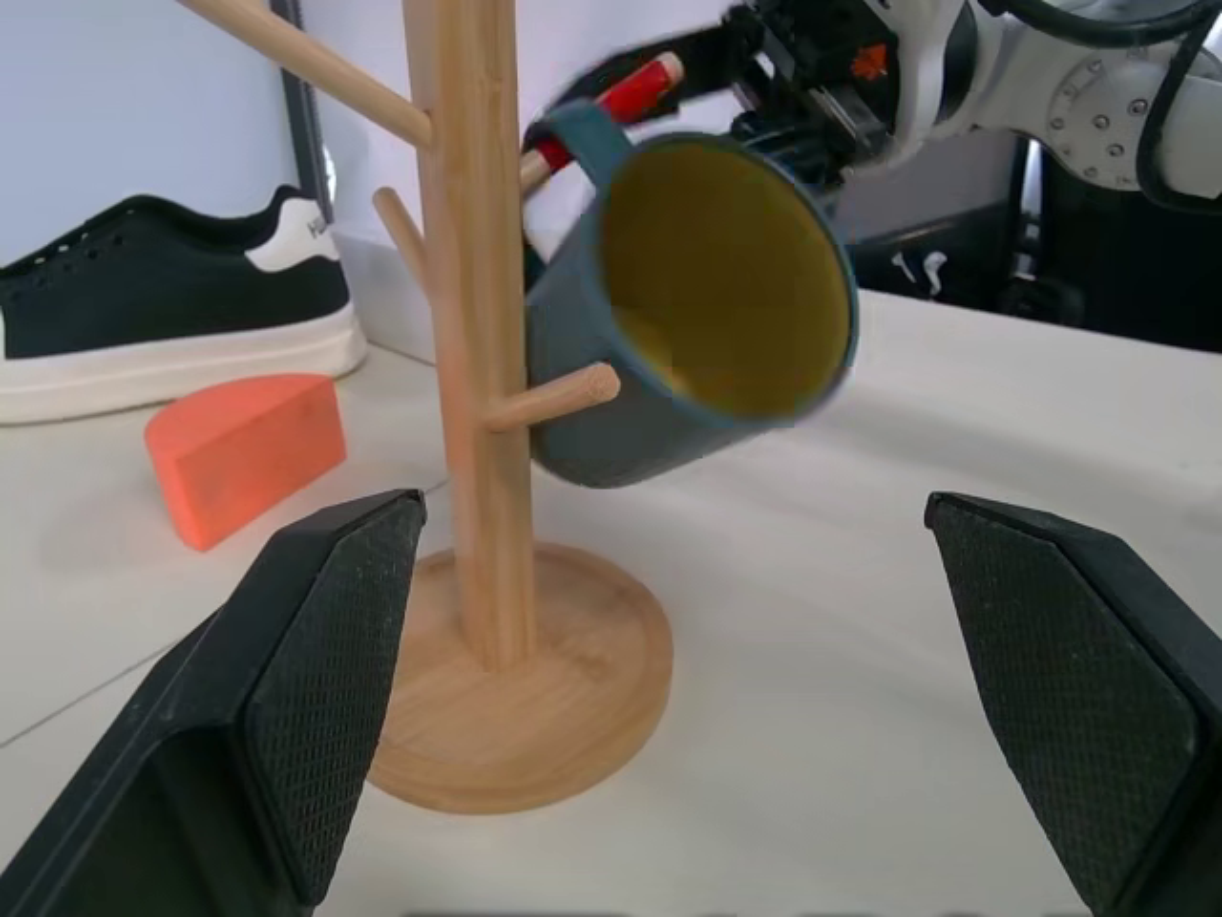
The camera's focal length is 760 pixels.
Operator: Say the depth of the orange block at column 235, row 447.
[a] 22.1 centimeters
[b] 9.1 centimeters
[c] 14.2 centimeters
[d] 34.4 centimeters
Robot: d
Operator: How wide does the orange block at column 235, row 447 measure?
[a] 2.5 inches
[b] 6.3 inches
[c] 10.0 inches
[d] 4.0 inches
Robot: a
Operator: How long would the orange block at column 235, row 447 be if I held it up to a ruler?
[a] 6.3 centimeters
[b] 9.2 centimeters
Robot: b
